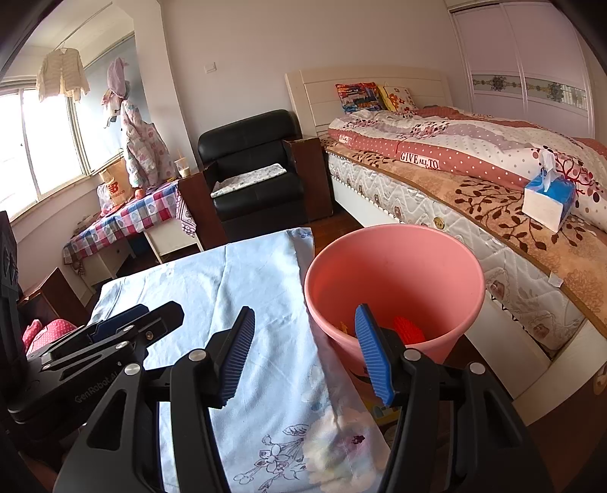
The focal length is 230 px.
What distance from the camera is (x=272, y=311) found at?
1.013 ft

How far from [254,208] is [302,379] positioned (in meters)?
1.294

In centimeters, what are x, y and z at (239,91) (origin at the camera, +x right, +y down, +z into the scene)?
(-56.5, -137.4, 163.0)

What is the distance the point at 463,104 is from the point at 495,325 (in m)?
2.921

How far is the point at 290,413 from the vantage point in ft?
0.589

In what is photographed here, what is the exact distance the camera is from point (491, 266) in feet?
1.346

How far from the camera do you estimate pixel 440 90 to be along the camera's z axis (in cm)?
177.8

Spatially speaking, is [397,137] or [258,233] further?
[258,233]

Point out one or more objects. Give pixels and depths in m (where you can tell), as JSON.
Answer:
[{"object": "red foam net", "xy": [408, 330]}, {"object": "bucket", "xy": [395, 273], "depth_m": 0.382}, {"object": "orange scrap", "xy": [343, 326]}]

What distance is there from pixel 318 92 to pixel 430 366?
209.8 centimetres

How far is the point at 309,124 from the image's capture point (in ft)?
5.842

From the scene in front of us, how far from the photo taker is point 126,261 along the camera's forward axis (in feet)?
5.777

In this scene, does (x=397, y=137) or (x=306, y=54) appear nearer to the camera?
(x=397, y=137)

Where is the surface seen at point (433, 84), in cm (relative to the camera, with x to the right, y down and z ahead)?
(137.8, -176.5, 174.6)

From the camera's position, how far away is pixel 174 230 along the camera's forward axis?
1.451 metres

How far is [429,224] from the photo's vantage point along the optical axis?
2.069ft

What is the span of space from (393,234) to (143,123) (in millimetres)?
1996

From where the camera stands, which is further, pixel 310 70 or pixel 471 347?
pixel 310 70
